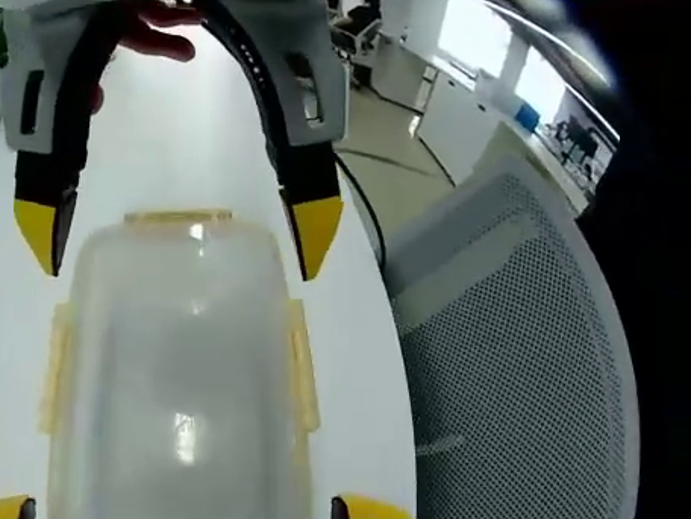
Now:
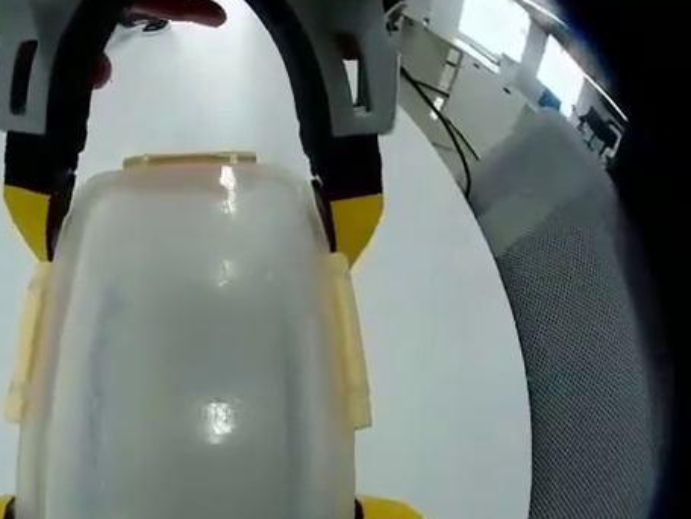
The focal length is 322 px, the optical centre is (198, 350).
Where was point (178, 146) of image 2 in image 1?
hidden
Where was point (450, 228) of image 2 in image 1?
[341, 327]
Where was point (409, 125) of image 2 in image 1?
hidden
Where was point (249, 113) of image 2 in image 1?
[132, 197]
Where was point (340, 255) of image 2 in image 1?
moved
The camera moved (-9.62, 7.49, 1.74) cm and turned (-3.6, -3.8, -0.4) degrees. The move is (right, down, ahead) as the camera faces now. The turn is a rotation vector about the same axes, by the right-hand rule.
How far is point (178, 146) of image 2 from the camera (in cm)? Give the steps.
Match in image 1: hidden, so can't triangulate
Depth ≈ 24.1 cm
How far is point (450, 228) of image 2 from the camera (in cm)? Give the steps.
Match in image 1: (341, 327)
Lens distortion: too large to triangulate
Depth ≈ 19.8 cm
